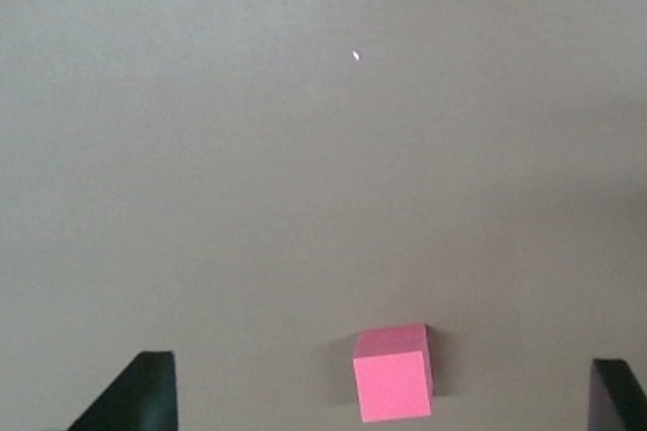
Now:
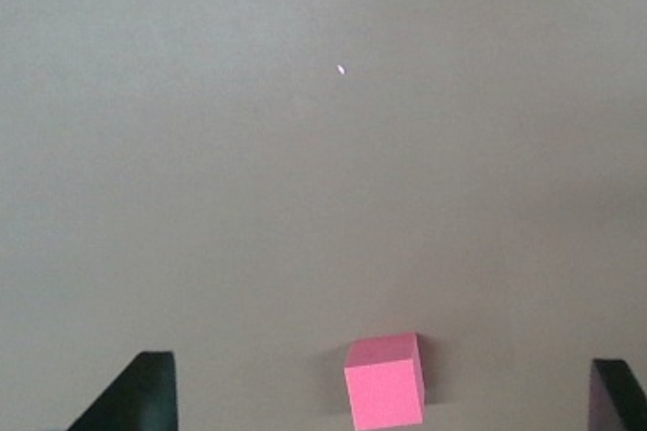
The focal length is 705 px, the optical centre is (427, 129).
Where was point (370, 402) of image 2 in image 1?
[378, 394]
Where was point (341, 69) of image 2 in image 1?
[356, 55]
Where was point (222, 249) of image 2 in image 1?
[230, 235]
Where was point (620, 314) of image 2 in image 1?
[633, 310]
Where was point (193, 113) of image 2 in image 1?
[203, 96]
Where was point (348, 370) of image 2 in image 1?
[357, 360]
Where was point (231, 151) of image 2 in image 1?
[241, 136]
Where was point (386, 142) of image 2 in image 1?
[401, 131]
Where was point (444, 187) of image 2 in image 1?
[458, 178]
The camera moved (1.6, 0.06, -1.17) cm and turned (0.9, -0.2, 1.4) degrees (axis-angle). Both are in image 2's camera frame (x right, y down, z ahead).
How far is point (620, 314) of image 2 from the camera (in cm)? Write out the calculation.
In image 1: (633, 310)
Lens distortion: small
Without the rotation = (633, 310) rotated by (-0.9, 0.2, -1.4) degrees = (641, 317)
Parallax in x = 641 - 620 = 21 px
Pixels from centre = 641 - 427 = 214 px
Depth = (focal length · move right - pixels from centre · move ahead) / parallax = (705 · 1.6 - 214 · (-1.17)) / 21 = (1128 - (-250.38)) / 21 = 1378.38 / 21 = 65.6 cm
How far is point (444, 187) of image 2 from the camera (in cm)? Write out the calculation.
In image 1: (458, 178)
Lens distortion: small
Without the rotation = (458, 178) rotated by (-0.9, 0.2, -1.4) degrees = (462, 188)
Parallax in x = 462 - 444 = 18 px
Pixels from centre = 462 - 427 = 35 px
Depth = (focal length · move right - pixels from centre · move ahead) / parallax = (705 · 1.6 - 35 · (-1.17)) / 18 = (1128 - (-40.95)) / 18 = 1168.95 / 18 = 64.9 cm
